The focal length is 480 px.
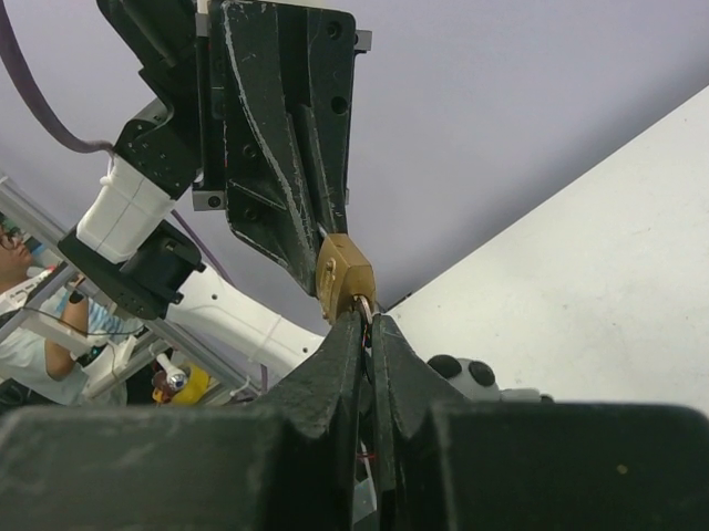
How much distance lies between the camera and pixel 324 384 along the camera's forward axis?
3.52 inches

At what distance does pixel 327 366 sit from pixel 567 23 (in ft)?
2.62

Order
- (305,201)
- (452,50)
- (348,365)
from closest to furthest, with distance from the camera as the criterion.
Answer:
(348,365) → (305,201) → (452,50)

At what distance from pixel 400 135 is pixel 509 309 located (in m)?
0.32

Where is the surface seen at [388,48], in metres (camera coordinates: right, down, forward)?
(0.050, -0.314, 0.690)

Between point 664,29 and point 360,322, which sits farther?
point 664,29

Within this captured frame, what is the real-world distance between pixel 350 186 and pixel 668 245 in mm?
459

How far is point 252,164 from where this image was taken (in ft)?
0.72

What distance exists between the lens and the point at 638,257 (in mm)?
596

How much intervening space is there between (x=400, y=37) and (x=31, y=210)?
0.58 metres

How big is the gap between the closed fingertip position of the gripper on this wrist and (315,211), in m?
0.06

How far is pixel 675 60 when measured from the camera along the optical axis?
76.3cm

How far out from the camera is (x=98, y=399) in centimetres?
142.9

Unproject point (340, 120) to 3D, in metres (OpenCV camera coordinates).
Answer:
(-0.006, -0.062, 0.204)

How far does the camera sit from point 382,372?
0.10 metres

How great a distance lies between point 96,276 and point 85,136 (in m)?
0.28

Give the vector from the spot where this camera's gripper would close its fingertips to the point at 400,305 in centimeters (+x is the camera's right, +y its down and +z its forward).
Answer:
(7.8, 5.3, 69.6)

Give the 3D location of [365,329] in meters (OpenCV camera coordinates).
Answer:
(0.003, 0.017, 0.130)

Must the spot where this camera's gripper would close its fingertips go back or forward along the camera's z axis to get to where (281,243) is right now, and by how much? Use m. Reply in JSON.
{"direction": "forward", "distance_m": 0.060}

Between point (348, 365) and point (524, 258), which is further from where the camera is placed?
point (524, 258)

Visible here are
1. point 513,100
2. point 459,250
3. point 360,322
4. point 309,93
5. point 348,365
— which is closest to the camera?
point 348,365

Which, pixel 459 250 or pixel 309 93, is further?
pixel 459 250

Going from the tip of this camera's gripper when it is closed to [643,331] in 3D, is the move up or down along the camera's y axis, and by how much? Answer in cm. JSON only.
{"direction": "down", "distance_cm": 5.6}

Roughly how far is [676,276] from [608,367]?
14.1 centimetres

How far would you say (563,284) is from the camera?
2.106 ft

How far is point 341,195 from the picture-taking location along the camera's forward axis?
0.622 ft

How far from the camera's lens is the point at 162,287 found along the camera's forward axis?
523 mm
